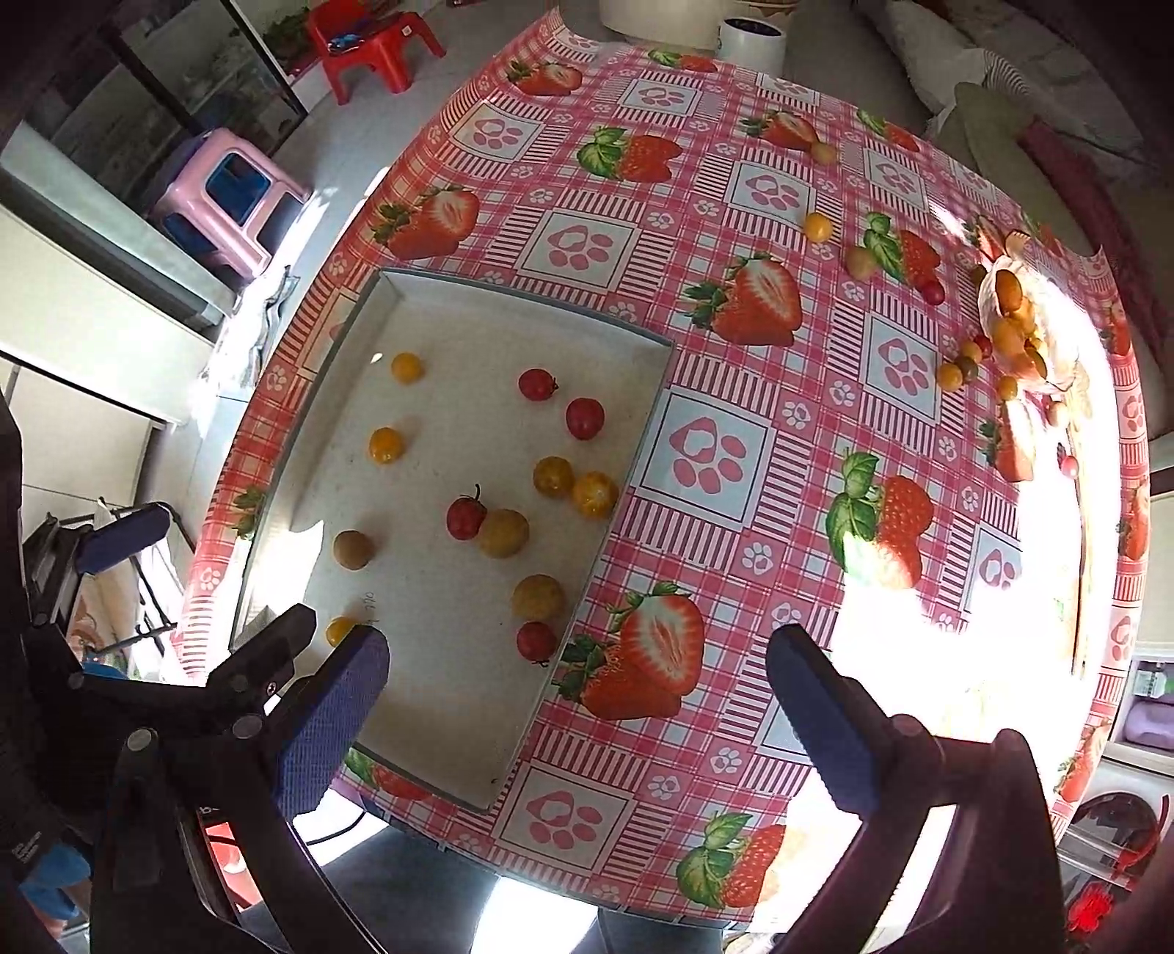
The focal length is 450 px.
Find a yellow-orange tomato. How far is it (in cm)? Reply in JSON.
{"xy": [593, 494], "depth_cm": 23.7}
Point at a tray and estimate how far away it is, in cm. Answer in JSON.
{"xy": [454, 710], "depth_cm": 24.6}
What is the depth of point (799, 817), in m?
0.216
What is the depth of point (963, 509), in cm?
23.3
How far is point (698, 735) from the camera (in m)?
0.234
